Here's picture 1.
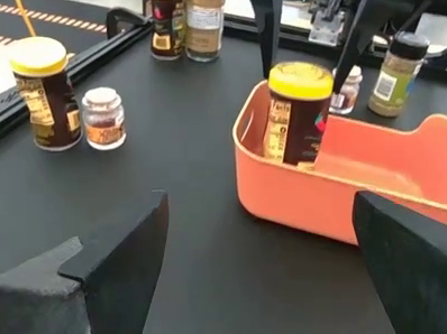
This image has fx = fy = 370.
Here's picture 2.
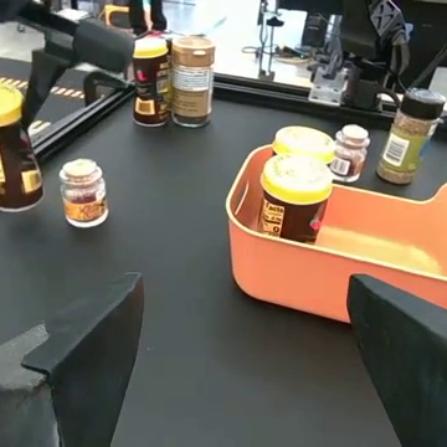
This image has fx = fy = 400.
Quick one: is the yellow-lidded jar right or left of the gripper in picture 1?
Right

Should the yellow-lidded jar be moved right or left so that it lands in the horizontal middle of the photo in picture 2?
Left

